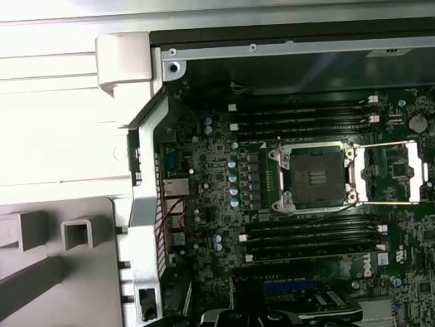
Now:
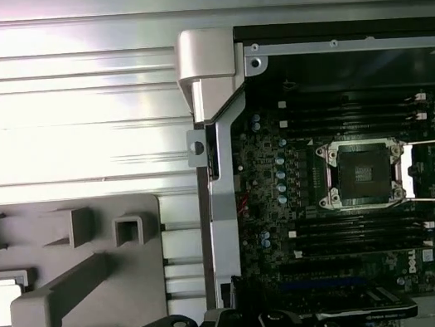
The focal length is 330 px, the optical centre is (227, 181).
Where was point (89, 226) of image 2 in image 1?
[44, 229]
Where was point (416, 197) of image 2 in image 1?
[370, 201]
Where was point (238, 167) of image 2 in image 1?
[189, 170]
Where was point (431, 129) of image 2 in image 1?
[386, 132]
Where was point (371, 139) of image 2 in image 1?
[325, 142]
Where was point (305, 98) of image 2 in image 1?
[257, 101]
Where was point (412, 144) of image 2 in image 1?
[364, 147]
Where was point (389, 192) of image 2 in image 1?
[343, 195]
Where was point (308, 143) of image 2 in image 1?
[261, 146]
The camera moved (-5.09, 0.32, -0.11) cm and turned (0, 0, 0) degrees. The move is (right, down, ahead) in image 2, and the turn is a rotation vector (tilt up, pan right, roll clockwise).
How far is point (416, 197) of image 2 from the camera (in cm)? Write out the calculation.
Same point in image 1: (370, 201)
Lens distortion: small
With the camera's turn undone = (370, 201) rotated by (0, 0, 0) degrees = (370, 201)
Disparity in x = 370 − 416 = -46 px
Pixels from centre = 370 − 227 = 143 px
Depth = (focal length × move right − pixels from centre × move ahead) / disparity = (330 × (-5.09) − 143 × (-0.11)) / (-46) = (-1679.7 − (-15.73)) / (-46) = -1663.97 / (-46) = 36.2 cm
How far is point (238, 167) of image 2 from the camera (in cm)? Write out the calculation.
Same point in image 1: (189, 170)
Lens distortion: small
With the camera's turn undone = (189, 170) rotated by (0, 0, 0) degrees = (189, 170)
Disparity in x = 189 − 238 = -49 px
Pixels from centre = 189 − 227 = -38 px
Depth = (focal length × move right − pixels from centre × move ahead) / disparity = (330 × (-5.09) − (-38) × (-0.11)) / (-49) = (-1679.7 − 4.18) / (-49) = -1683.88 / (-49) = 34.4 cm
